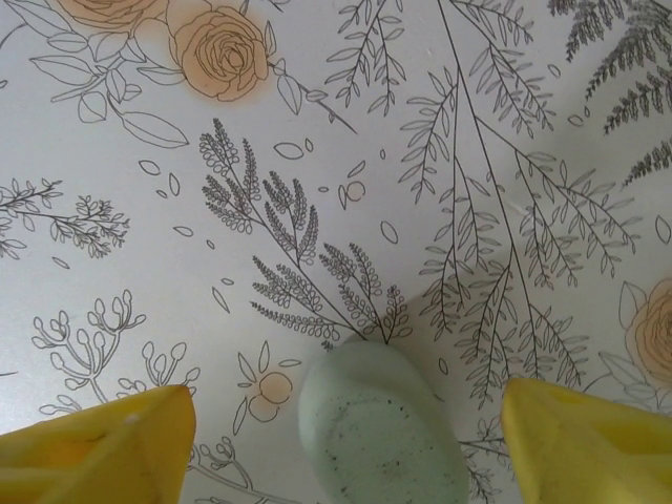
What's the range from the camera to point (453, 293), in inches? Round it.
5 in
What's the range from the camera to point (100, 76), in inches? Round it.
5 in
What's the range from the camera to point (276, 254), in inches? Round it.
5 in
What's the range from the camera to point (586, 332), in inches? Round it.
5 in
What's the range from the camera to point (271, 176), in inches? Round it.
5 in
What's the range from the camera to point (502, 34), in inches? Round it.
5 in
